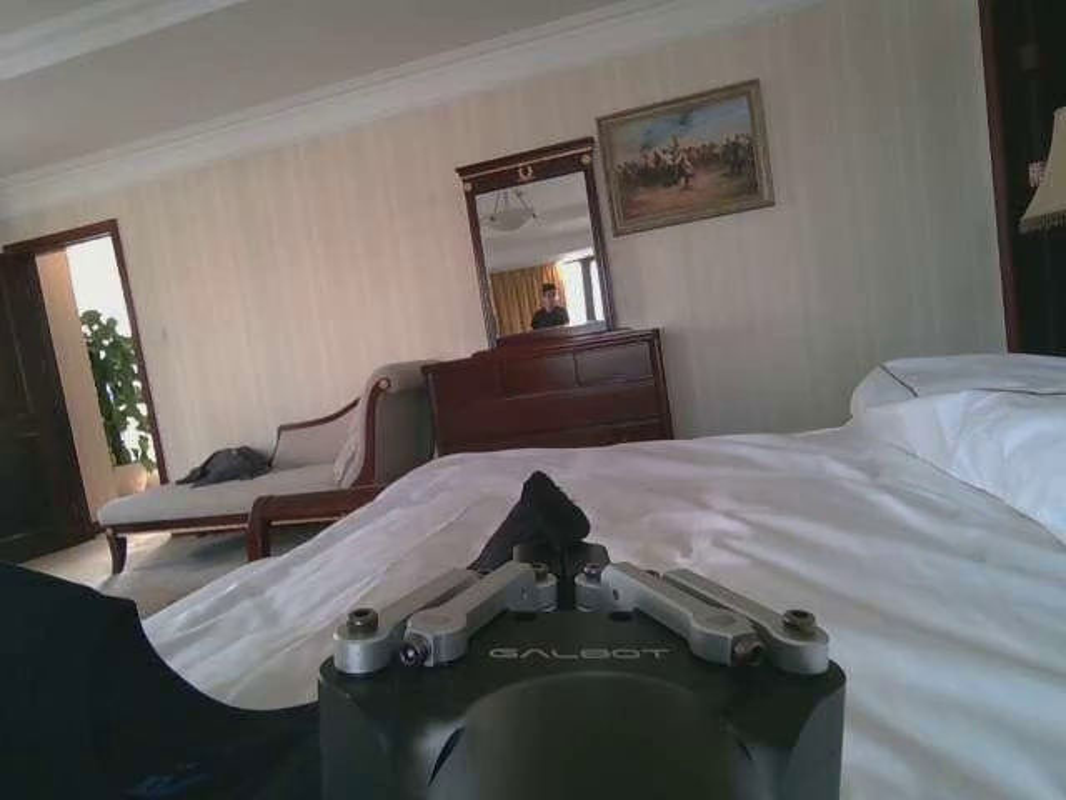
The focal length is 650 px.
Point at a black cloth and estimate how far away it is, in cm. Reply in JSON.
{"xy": [235, 462], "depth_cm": 368.9}
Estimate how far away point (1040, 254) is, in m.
2.808
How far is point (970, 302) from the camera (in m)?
3.050
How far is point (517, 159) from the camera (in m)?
3.393
